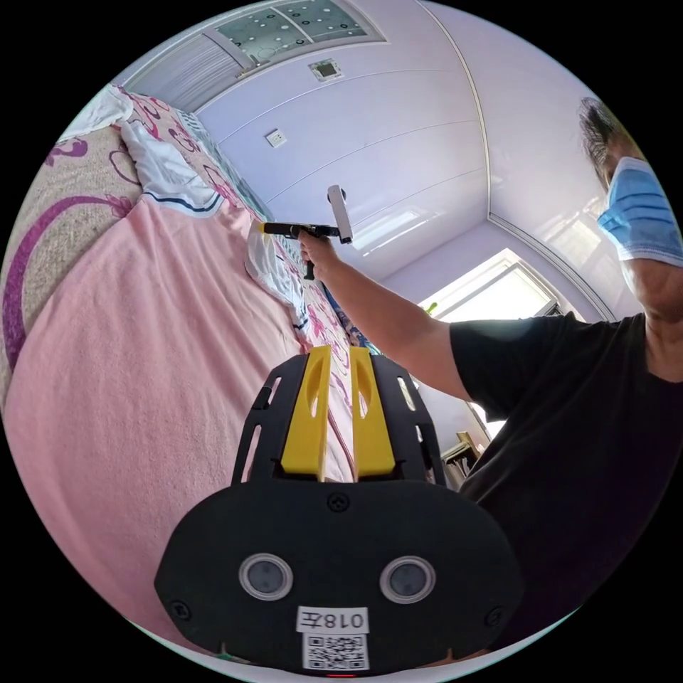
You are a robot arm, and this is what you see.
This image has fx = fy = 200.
Operator: Please tell me the depth of the surface at <367, 231> as seen from the camera. (Unit: centimeters) Digits only.
Robot: 162.9
Operator: Please tell me the depth of the surface at <387, 465> as seen from the camera. (Unit: centimeters) Digits only.
Robot: 6.1
Operator: Please tell me the depth of the surface at <479, 272> as seen from the camera. (Unit: centimeters) Digits only.
Robot: 180.1
Operator: Please tell me the depth of the surface at <402, 250> as seen from the camera. (Unit: centimeters) Digits only.
Robot: 192.2
Operator: Please tell me the depth of the surface at <230, 327> as seen from the camera. (Unit: centimeters) Digits only.
Robot: 20.8
Operator: Please tell me the depth of the surface at <280, 188> as seen from the camera. (Unit: centimeters) Digits only.
Robot: 109.6
Operator: what's the real distance the surface at <387, 465> to the surface at <280, 188>
(Unit: centimeters) Digits only.
Robot: 162.1
